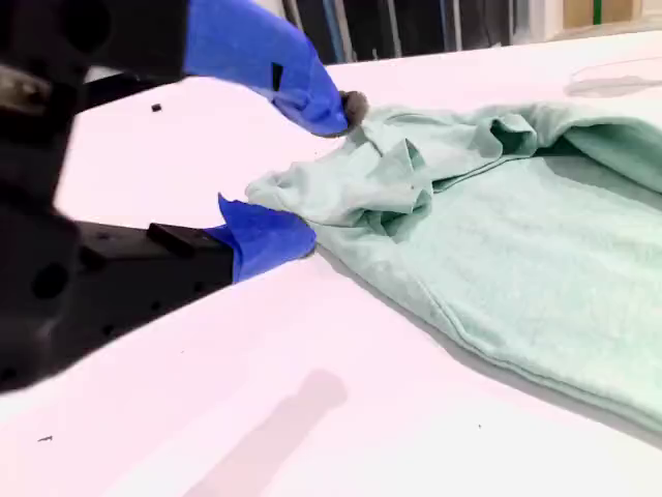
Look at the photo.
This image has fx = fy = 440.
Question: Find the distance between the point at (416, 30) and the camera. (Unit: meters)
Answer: 1.349 meters.

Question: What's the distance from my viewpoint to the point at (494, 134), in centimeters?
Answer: 21.0 centimeters.

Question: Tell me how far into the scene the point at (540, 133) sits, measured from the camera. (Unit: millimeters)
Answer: 195 millimeters.

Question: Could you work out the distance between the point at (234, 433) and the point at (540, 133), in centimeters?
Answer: 17.2 centimeters.

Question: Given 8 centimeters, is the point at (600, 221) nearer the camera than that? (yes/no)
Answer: No.

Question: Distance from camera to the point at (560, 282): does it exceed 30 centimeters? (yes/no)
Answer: No.

